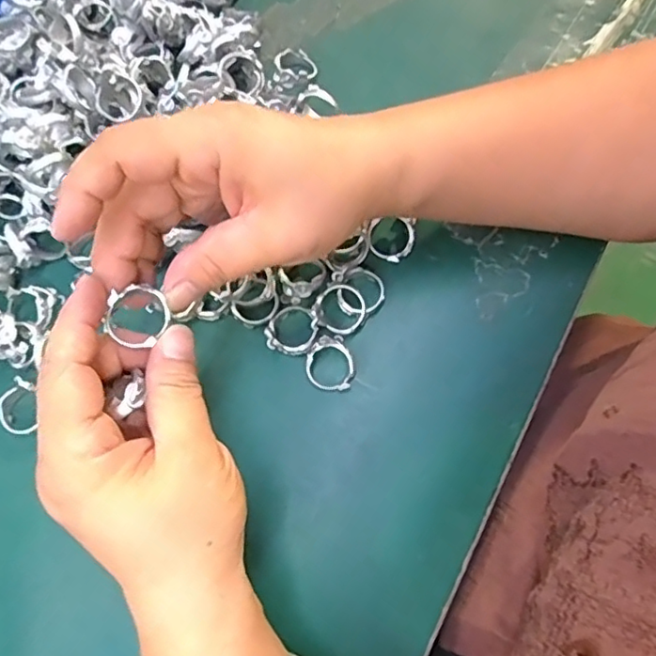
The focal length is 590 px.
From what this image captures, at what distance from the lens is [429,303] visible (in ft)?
1.025

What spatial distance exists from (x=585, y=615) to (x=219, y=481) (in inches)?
5.36

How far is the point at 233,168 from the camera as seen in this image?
214 millimetres

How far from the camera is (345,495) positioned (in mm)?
293

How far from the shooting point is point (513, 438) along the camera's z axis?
29.2 centimetres

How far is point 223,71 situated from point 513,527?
28.9cm

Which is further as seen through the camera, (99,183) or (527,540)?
(527,540)

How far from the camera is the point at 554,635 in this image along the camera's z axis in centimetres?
20.7

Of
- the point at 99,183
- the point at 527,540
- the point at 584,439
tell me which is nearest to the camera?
the point at 99,183

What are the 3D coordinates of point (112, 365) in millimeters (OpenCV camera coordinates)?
(-87, 15, 237)

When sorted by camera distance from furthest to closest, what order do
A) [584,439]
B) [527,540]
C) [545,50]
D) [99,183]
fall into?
1. [545,50]
2. [527,540]
3. [584,439]
4. [99,183]

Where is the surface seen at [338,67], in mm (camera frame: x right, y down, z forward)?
(6, -156, 350)

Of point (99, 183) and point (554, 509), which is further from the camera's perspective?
point (554, 509)

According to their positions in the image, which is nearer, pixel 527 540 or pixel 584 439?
pixel 584 439

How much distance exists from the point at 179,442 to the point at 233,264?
0.234 feet

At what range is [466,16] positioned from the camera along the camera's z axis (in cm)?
35.3

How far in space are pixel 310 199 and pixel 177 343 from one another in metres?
0.078

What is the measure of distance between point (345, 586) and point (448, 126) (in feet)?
0.705

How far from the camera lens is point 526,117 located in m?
0.250

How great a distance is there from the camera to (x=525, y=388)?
0.979 ft

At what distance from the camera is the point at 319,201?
22.4cm

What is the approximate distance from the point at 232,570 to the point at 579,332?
0.312 m

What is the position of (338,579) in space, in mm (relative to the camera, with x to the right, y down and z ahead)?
(5, 120, 280)
